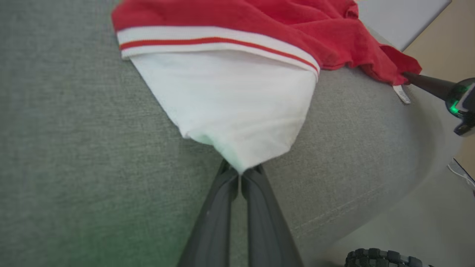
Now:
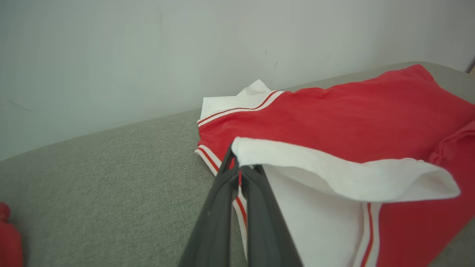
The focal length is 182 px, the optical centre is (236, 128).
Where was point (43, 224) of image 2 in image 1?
out of view
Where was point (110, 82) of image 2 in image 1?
out of view
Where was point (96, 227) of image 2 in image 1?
out of view
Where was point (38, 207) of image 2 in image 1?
out of view
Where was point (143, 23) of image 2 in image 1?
out of view
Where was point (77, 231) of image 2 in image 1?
out of view
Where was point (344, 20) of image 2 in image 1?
out of view
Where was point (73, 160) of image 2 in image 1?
out of view
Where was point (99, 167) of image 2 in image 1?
out of view
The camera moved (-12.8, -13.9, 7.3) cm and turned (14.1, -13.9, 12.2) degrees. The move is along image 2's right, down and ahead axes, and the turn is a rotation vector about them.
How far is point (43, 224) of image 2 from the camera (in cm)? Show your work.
Match in image 1: out of view, so can't triangulate
Depth ≈ 14.0 cm
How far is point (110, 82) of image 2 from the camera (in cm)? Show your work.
Match in image 1: out of view, so can't triangulate
Depth ≈ 35.3 cm
